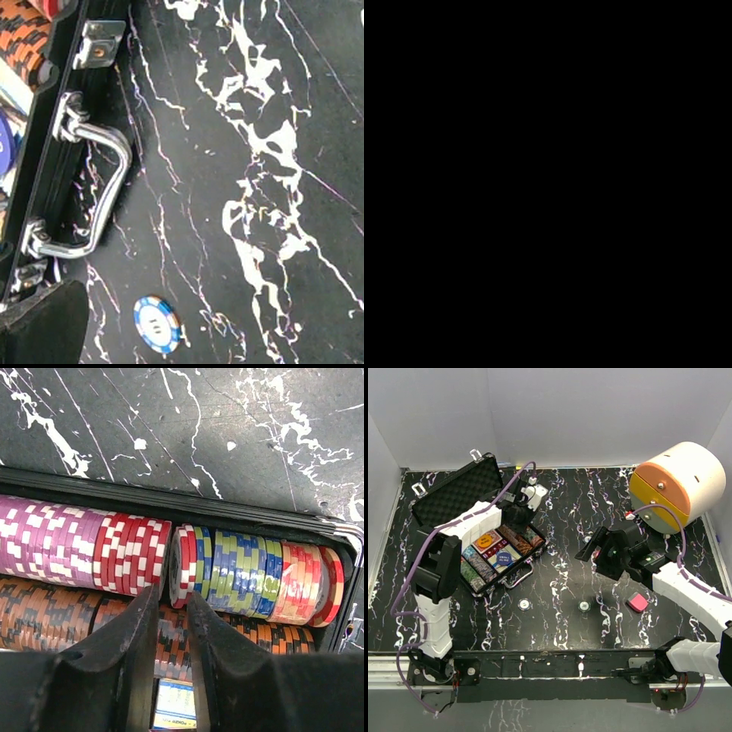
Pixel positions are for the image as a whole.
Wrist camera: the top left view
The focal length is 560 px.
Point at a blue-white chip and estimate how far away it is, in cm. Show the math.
Pixel: (157, 325)
Edge pixels: (144, 296), (172, 352)
Apparent size = sqrt((172 - 144)**2 + (352 - 296)**2) = 63 px
Actual size ~ 4.1 cm
Distance = focal length * actual size / apparent size = 560 * 4.1 / 63 = 36.4 cm
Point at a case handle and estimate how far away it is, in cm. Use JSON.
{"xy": [93, 189], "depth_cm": 36.4}
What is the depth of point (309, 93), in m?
0.245
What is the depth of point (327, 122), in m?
0.244
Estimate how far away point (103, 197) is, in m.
0.340
